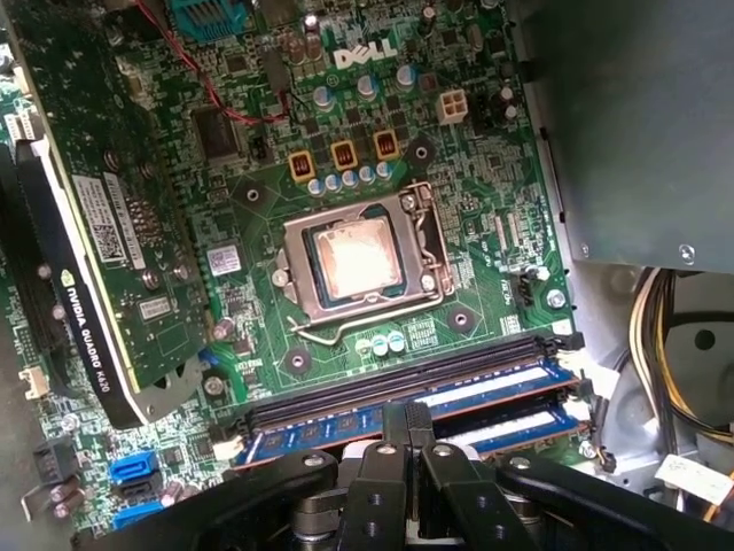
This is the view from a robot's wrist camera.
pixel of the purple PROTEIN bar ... Purple PROTEIN bar not visible
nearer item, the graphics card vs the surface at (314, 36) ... The graphics card
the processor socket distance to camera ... 19.4 centimeters
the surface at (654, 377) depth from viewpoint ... 20.6 centimeters
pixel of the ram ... (311, 436)
